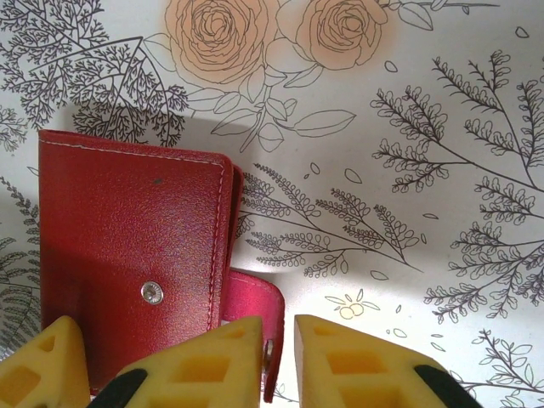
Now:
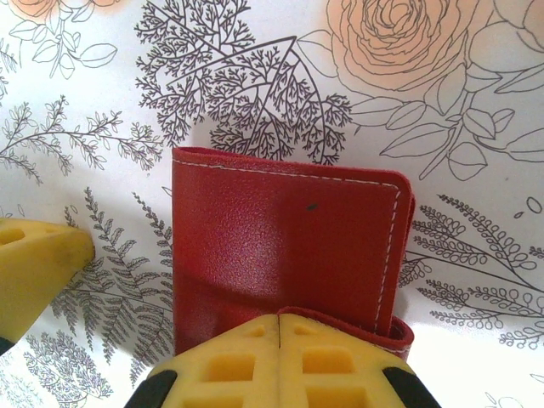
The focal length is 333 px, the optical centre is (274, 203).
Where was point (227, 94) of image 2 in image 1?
[86, 82]
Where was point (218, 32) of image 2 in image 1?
[76, 28]
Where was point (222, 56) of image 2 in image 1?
[81, 49]
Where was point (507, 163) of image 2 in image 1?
[295, 138]
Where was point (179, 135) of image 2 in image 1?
[43, 118]
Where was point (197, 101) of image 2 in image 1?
[60, 87]
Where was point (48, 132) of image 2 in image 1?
out of view
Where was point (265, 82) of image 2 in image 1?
[119, 73]
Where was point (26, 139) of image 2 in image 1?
out of view
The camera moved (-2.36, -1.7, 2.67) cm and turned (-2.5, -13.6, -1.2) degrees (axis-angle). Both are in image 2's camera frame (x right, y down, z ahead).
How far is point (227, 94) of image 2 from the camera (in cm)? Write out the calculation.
Match in image 1: (86, 82)
Lens distortion: small
Corrected for the turn = (86, 82) rotated by (2.5, 13.6, 1.2) degrees = (180, 75)
Disparity in x = 180 - 227 = -47 px
Pixels from centre = 180 - 274 = -94 px
Depth = (focal length × move right - pixels from centre × move ahead) / disparity = (333 × (-2.36) - (-94) × 2.67) / (-47) = (-785.88 - (-250.98)) / (-47) = -534.9 / (-47) = 11.4 cm
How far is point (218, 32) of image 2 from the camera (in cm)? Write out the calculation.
Match in image 1: (76, 28)
Lens distortion: small
Corrected for the turn = (76, 28) rotated by (2.5, 13.6, 1.2) degrees = (172, 25)
Disparity in x = 172 - 218 = -46 px
Pixels from centre = 172 - 274 = -102 px
Depth = (focal length × move right - pixels from centre × move ahead) / disparity = (333 × (-2.36) - (-102) × 2.67) / (-46) = (-785.88 - (-272.34)) / (-46) = -513.54 / (-46) = 11.2 cm
